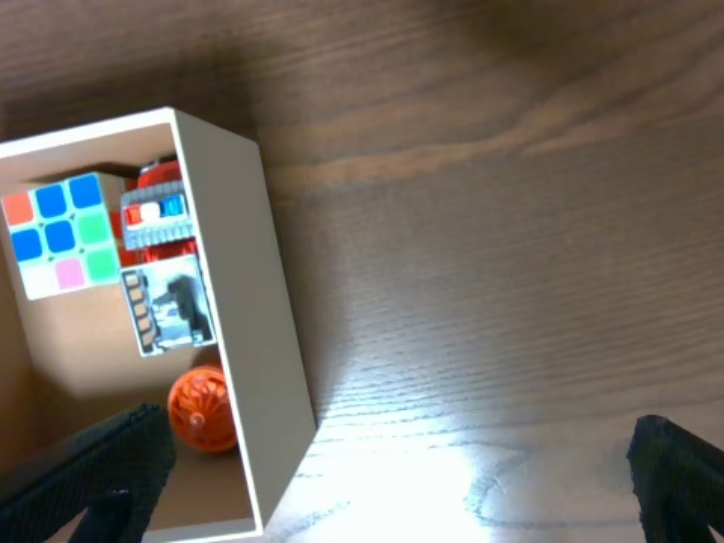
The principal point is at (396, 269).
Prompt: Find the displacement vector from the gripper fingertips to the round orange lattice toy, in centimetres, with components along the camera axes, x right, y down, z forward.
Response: (-11.4, 4.1, 18.5)

